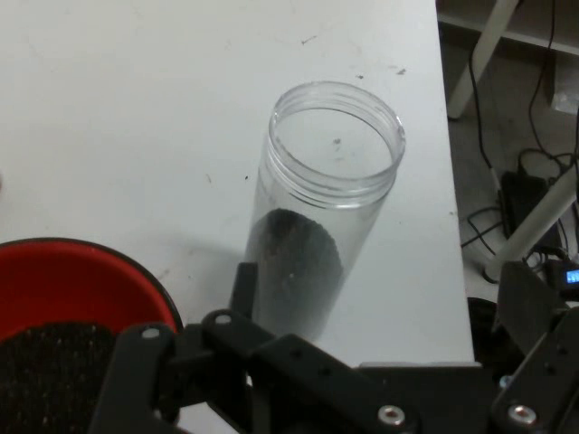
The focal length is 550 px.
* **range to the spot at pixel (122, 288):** 325 millimetres.
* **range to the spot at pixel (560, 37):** 1227 millimetres.
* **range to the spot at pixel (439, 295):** 410 millimetres.
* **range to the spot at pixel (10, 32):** 505 millimetres.
